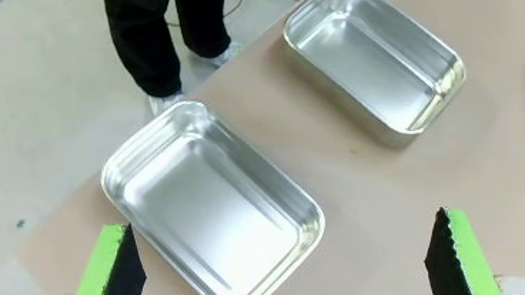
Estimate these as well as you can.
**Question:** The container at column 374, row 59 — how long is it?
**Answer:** about 190 mm

